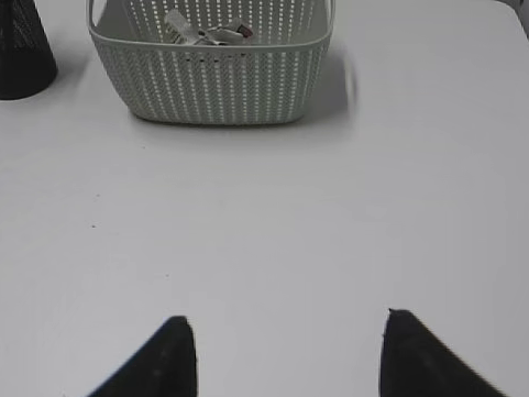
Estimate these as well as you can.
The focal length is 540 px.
Input: fingertips to the basket at 219,72 under 0.79 m? Answer yes or no.
Output: Yes.
